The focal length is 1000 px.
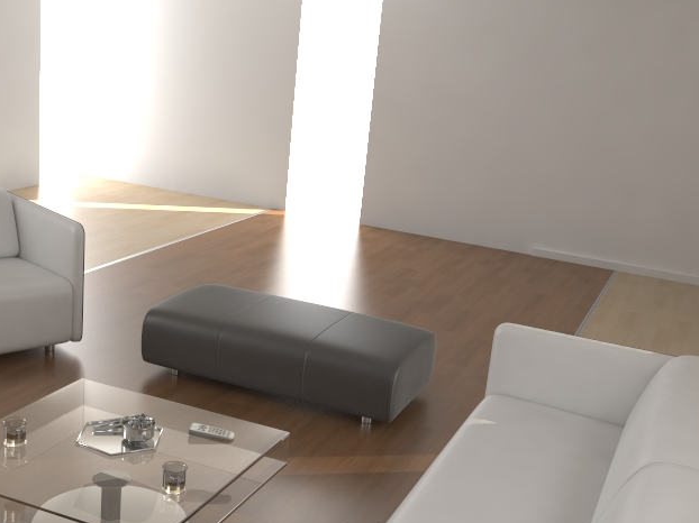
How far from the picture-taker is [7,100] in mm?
8282

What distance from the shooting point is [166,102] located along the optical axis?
29.6 feet

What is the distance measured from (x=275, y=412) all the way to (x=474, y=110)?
420cm

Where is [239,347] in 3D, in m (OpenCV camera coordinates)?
(-0.50, 0.39, 4.53)

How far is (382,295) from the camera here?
6497 millimetres

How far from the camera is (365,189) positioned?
27.8ft

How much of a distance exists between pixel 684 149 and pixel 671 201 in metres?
0.40

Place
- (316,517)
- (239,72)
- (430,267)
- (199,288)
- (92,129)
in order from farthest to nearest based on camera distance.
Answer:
(92,129)
(239,72)
(430,267)
(199,288)
(316,517)

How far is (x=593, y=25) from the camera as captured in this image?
7546 mm

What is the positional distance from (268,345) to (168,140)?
5.00 metres

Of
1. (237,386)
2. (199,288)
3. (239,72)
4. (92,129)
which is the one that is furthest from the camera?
(92,129)

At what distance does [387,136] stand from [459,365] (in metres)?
3.38

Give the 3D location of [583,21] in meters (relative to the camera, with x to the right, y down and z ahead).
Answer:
(1.75, -1.79, 7.57)

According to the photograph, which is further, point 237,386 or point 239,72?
point 239,72

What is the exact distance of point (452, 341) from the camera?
18.8 feet

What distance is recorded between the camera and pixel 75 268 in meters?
4.83

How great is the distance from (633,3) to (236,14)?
3276 millimetres

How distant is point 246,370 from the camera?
4.53 metres

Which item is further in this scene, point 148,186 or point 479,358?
point 148,186

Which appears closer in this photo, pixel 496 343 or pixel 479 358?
pixel 496 343

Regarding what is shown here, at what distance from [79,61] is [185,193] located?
1.61 m

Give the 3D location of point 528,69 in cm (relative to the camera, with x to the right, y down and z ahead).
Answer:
(138, -149, 779)

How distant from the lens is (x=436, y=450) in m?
4.27
